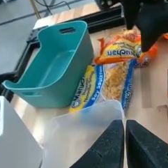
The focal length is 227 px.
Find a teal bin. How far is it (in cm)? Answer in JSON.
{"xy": [54, 56], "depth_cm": 58.3}
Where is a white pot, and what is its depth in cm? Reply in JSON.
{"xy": [0, 159], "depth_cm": 28.1}
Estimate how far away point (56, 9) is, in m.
2.998
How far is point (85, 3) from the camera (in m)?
2.813
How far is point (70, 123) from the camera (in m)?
0.417
